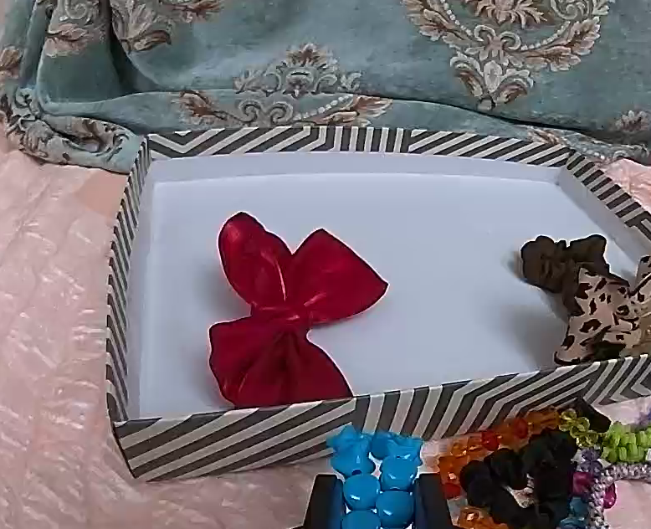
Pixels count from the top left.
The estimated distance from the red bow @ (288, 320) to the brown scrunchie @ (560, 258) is 16.6cm.
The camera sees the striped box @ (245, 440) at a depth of 15.7cm.
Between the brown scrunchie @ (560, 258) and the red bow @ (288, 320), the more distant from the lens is the brown scrunchie.
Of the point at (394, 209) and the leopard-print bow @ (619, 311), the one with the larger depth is the point at (394, 209).
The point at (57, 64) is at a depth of 39.2cm.
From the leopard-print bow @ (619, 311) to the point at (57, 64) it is 46.7cm.
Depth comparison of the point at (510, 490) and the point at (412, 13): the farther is the point at (412, 13).
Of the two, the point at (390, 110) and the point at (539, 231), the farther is the point at (390, 110).
